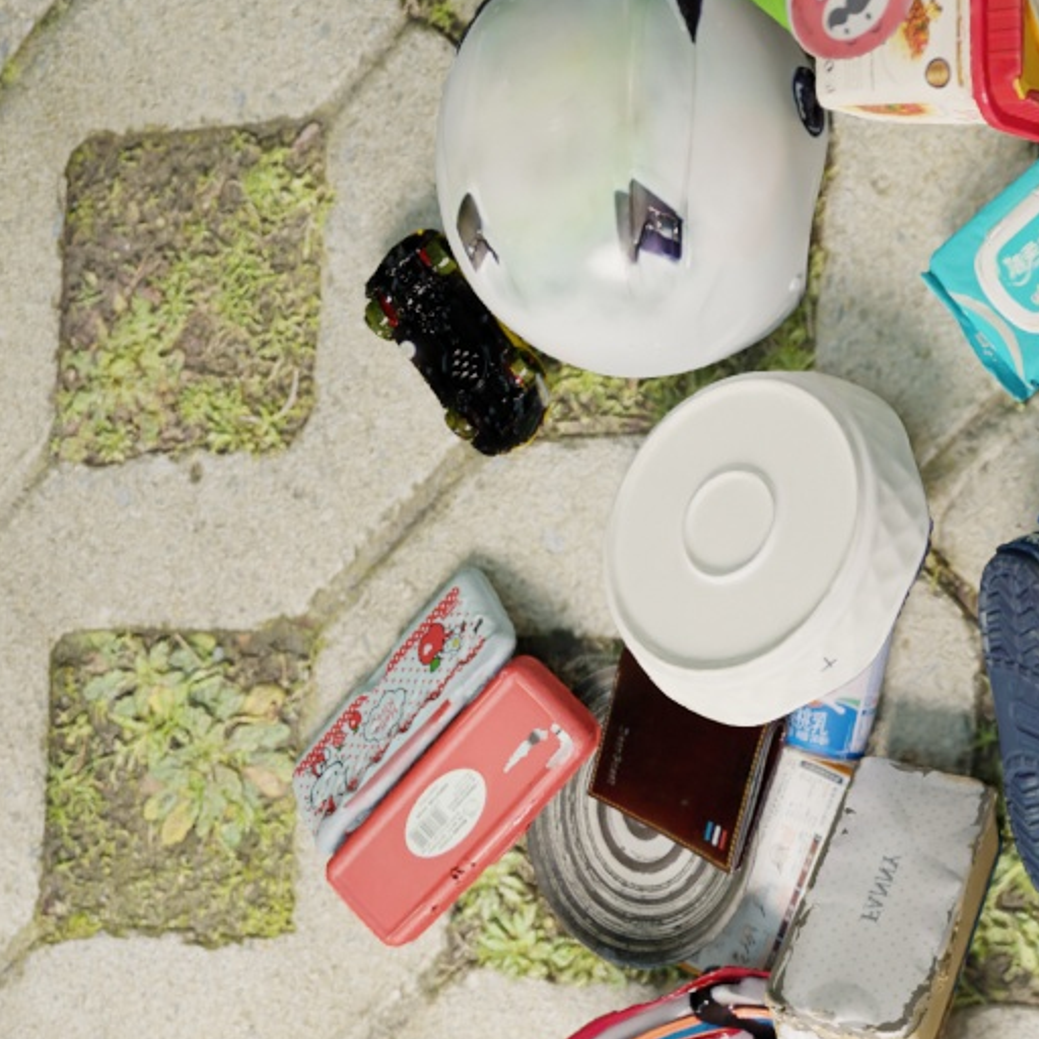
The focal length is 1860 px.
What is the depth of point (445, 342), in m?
1.109
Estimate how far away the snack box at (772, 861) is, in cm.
108.8
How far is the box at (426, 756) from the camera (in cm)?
114.2
